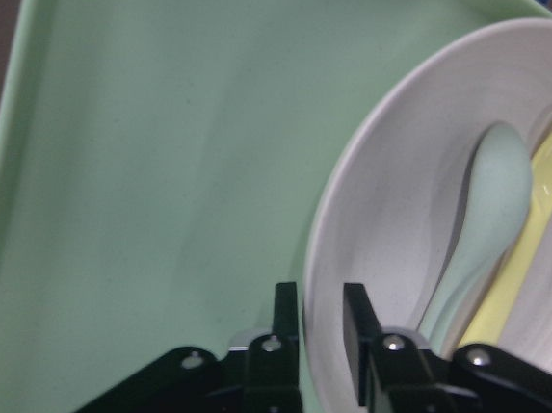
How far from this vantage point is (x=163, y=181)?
0.489 feet

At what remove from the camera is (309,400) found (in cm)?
19.4

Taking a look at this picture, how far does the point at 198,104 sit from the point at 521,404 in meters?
0.120

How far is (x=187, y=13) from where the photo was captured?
0.465ft

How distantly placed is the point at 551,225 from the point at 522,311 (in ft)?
0.158

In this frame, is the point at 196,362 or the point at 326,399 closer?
the point at 196,362

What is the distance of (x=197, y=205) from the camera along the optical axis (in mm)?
155

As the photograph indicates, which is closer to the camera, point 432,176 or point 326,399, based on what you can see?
point 326,399

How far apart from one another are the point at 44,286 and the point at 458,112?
0.547 ft

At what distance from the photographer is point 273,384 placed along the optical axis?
95mm

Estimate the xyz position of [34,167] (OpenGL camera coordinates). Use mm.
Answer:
(-70, 12, -133)

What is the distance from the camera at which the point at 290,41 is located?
15.7 cm

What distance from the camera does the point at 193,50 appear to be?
145 mm

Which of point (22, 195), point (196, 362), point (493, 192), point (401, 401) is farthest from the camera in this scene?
point (493, 192)

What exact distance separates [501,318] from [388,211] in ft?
0.284

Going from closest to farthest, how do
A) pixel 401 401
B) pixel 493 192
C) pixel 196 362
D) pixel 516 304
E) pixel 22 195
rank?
pixel 401 401 < pixel 196 362 < pixel 22 195 < pixel 493 192 < pixel 516 304

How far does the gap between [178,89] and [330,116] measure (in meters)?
0.057

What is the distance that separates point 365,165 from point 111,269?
0.318ft

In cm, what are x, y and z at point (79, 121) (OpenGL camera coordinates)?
(-5.8, 2.5, -13.6)

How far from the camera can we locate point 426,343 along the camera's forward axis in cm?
11.6

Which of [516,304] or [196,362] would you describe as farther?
[516,304]

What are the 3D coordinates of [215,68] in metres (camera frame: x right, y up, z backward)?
(-0.020, 0.045, -0.148)

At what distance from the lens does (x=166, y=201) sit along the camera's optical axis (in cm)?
15.1
